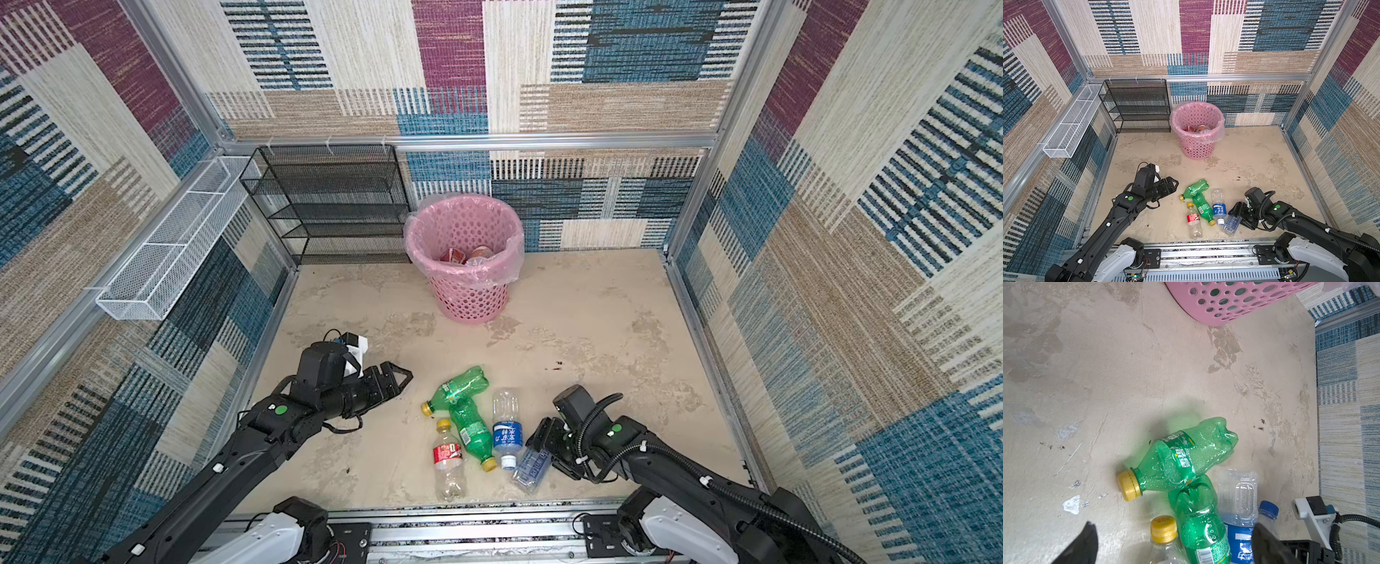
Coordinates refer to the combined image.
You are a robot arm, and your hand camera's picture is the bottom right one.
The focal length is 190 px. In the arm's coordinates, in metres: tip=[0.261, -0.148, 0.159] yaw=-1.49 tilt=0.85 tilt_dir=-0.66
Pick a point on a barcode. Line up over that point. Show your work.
Barcode: at (1206, 560)
Spot straight below the gripper: (1089, 487)
Offset right in the picture ≈ 0.122 m
Offset up in the picture ≈ -0.087 m
Picture right, in the arm's axes = (cos(yaw), sin(yaw)) = (cos(-1.49), sin(-1.49)) = (0.081, -0.997)
Picture up, in the arm's axes = (-sin(yaw), cos(yaw)) = (0.997, 0.081)
Move = offset right × picture right + offset up × picture up = 0.122 × (0.081, -0.997) + (-0.087) × (0.997, 0.081) = (-0.077, -0.129) m
Goal = tip + move = (0.261, -0.148) + (-0.077, -0.129) = (0.184, -0.277) m
Length of the move = √((-0.077)² + (-0.129)²) = 0.150 m
Lined up to begin with (within 0.02 m)? 0.150 ≥ 0.02, so no
